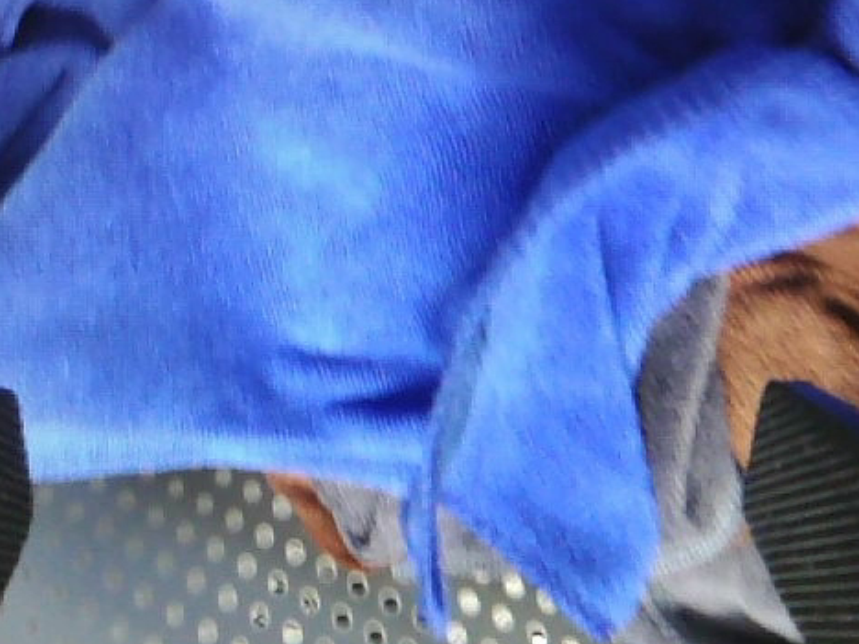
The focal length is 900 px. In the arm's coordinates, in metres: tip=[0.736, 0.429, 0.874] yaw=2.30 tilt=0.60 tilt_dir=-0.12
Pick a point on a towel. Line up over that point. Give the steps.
Towel: pixel (316, 208)
Going straight down, the gripper lands at: (543, 187)
Gap right in the picture ~ -0.049 m
Gap up in the picture ~ -0.028 m
Picture right, in the arm's axes = (cos(yaw), sin(yaw)) = (cos(2.30), sin(2.30)) = (-0.666, 0.746)
Picture up, in the arm's axes = (-sin(yaw), cos(yaw)) = (-0.746, -0.666)
Move = gap right * picture right + gap up * picture up = -0.049 * (-0.666, 0.746) + (-0.028) * (-0.746, -0.666) = (0.054, -0.018) m
New position = tip + move = (0.736, 0.429) + (0.054, -0.018) = (0.790, 0.411) m
Length of the move = sqrt(0.054**2 + (-0.018)**2) = 0.057 m
Already lined up (within 0.02 m)? 0.057 >= 0.02, so no
